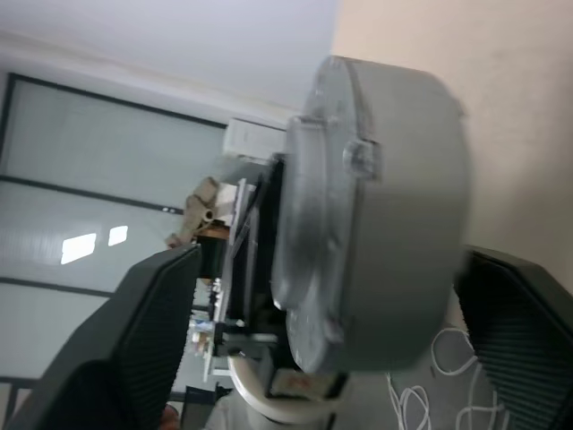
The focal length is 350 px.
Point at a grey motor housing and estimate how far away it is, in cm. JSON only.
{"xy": [374, 201], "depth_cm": 6.3}
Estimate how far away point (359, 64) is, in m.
0.078
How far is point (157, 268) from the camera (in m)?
0.075
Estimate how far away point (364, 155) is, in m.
0.064
